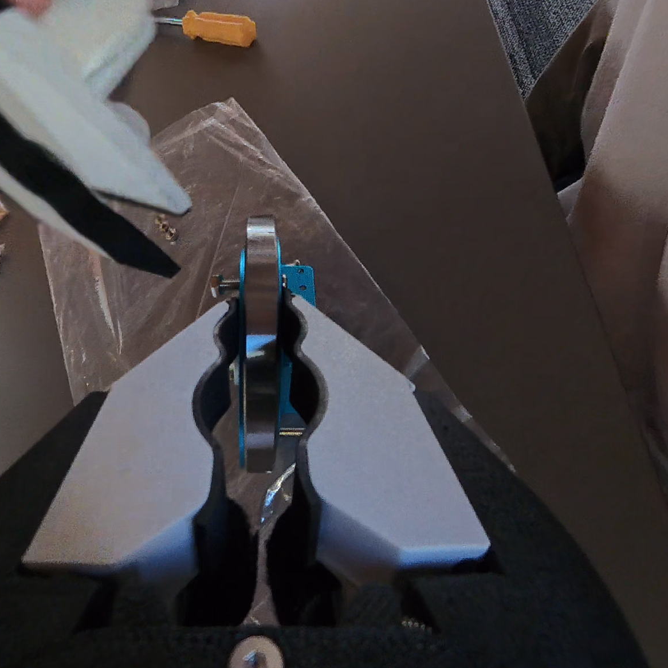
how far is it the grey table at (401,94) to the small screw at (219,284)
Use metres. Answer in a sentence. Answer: The vector from the grey table at (401,94) to the small screw at (219,284) has a length of 0.184 m.
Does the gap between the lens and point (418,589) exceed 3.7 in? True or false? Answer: false
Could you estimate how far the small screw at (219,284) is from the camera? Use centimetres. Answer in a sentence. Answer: Seen from the camera, the small screw at (219,284) lies at a depth of 14.8 cm.
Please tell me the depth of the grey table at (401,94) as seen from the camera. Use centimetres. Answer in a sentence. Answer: The grey table at (401,94) has a depth from the camera of 26.9 cm.
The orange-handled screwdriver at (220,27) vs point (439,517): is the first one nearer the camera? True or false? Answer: false
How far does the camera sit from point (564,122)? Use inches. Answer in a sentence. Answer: Relative to the camera, point (564,122) sits at a depth of 15.6 in.
